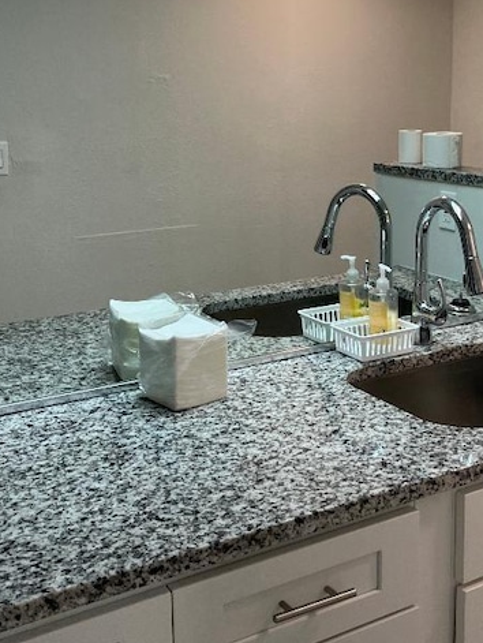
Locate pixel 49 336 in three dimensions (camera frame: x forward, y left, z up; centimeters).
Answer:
(166, 37, -3)

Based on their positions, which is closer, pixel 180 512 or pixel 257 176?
pixel 180 512

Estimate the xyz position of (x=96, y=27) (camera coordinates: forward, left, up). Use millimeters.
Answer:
(1552, 272, 548)

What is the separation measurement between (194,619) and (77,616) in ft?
0.51

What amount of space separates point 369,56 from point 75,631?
133 cm

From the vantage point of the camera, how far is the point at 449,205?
1795 millimetres

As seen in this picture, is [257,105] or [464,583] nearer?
[464,583]

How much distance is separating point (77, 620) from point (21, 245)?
0.76 meters

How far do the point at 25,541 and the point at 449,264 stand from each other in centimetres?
132

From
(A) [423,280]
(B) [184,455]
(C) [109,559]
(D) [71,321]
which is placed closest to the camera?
(C) [109,559]

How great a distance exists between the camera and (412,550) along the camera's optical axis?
130 cm

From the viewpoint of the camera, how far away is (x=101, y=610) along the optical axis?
107 cm

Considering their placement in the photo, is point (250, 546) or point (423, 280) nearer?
point (250, 546)

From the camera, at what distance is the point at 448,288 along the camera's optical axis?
6.89ft

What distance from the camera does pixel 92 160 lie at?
5.27ft

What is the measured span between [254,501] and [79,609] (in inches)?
10.9

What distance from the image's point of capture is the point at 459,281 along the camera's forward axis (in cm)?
210

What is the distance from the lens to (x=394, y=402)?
1.81 meters

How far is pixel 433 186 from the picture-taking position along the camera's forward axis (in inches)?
78.7

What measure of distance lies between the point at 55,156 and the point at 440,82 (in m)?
0.93

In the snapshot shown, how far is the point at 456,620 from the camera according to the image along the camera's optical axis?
139 cm

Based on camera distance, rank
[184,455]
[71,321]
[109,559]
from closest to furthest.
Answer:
[109,559] < [184,455] < [71,321]

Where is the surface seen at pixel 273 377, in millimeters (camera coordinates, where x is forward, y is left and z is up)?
(1697, -65, -110)
